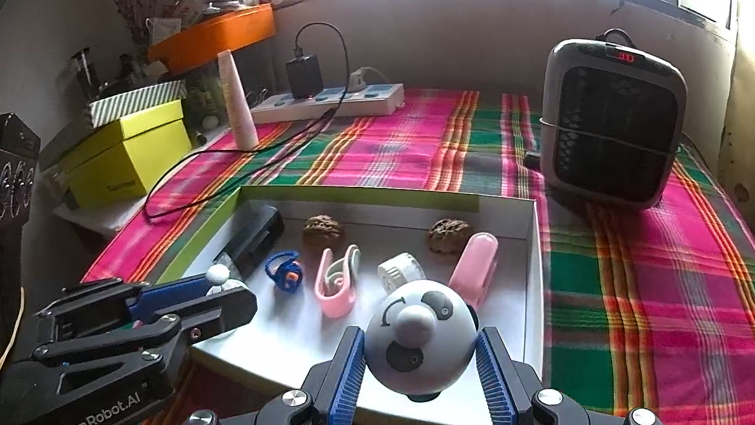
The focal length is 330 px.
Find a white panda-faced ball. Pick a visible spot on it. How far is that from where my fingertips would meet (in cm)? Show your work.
Where the fingertips would meet: at (420, 342), depth ≈ 12.9 cm
White panda-faced ball: at (421, 332), depth ≈ 10.8 cm
Forward = object depth - fingertip depth = 10.8 - 12.9 = -2.1 cm
Right of the fingertips ≈ 0.0 cm
Down from the fingertips ≈ -1.0 cm
Total distance = √(forward² + right² + down²) = √((-2.1)² + 0.0² + (-1.0)²) = 2.3 cm
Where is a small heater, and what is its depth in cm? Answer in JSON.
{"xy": [615, 103], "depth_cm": 18.4}
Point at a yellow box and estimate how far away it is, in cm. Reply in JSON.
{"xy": [149, 151], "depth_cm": 35.1}
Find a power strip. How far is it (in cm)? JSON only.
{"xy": [374, 101], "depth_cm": 40.3}
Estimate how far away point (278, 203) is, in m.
0.25
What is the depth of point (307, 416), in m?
0.07
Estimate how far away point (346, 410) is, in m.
0.08
